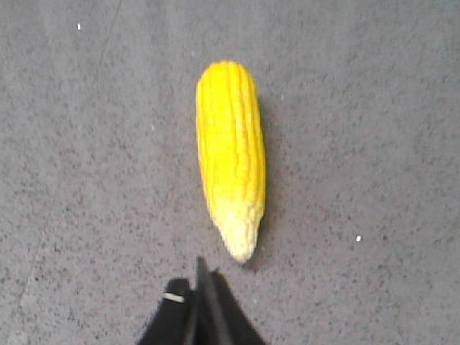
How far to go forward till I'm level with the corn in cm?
26.6
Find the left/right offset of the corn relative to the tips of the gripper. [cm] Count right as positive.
2.4
